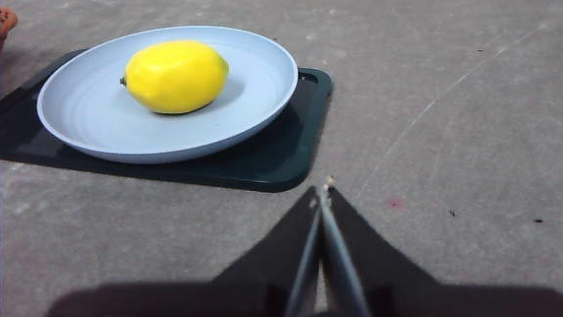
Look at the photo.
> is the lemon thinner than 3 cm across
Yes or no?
No
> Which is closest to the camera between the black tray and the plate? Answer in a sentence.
The closer one is the black tray.
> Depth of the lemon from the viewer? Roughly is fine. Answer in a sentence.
Its depth is about 33 cm.
